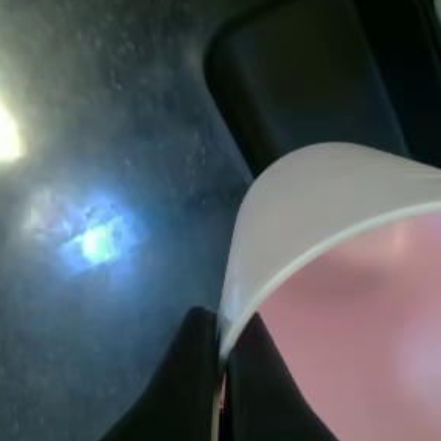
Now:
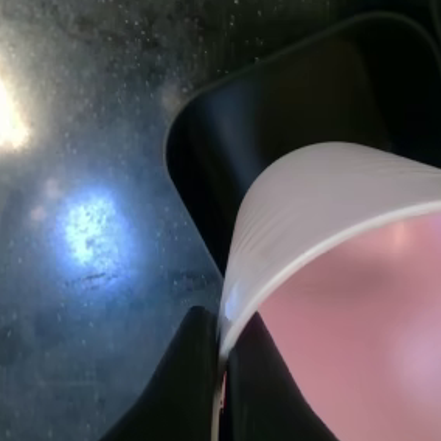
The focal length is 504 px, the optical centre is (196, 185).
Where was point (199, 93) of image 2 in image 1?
[217, 30]
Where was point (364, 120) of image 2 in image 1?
[357, 51]
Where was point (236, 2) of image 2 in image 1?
out of view
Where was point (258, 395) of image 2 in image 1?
on the gripper
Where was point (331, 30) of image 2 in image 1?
out of view
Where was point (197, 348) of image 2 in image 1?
on the gripper
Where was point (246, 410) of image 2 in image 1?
on the gripper
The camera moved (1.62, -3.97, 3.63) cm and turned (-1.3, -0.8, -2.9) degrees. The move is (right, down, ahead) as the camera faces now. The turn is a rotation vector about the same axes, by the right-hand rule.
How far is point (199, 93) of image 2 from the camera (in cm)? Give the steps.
Same point in image 1: (217, 30)
Lens distortion: small
Corrected for the turn = (217, 30) rotated by (1.3, 0.8, 2.9) degrees = (232, 19)
Shift in y = 19 - 93 = -74 px
Pixels from centre = 19 - 185 = -166 px
Depth = (focal length · move down - pixels from centre · move ahead) / shift = (504 · (-3.97) - (-166) · 3.63) / (-74) = (-2000.88 - (-602.58)) / (-74) = -1398.3 / (-74) = 18.9 cm
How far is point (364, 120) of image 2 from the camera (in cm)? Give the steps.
Same point in image 1: (357, 51)
Lens distortion: small
Corrected for the turn = (357, 51) rotated by (1.3, 0.8, 2.9) degrees = (373, 47)
Shift in y = 47 - 120 = -73 px
Pixels from centre = 47 - 185 = -138 px
Depth = (focal length · move down - pixels from centre · move ahead) / shift = (504 · (-3.97) - (-138) · 3.63) / (-73) = (-2000.88 - (-500.94)) / (-73) = -1499.94 / (-73) = 20.5 cm
